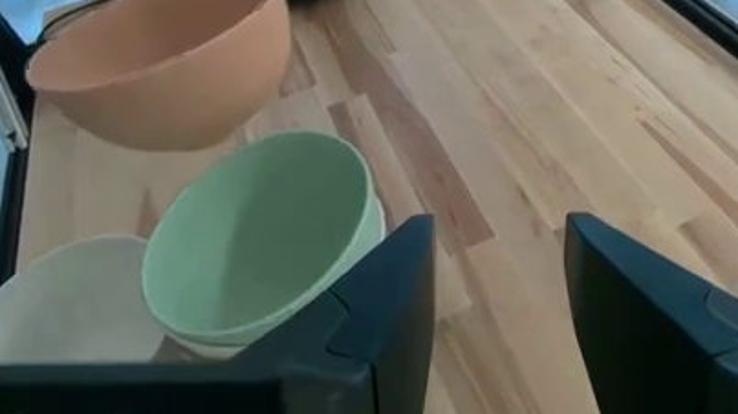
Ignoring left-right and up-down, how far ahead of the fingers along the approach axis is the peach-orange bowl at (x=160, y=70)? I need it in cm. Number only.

19.4

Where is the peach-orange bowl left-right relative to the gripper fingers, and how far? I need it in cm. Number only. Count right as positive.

-15.7

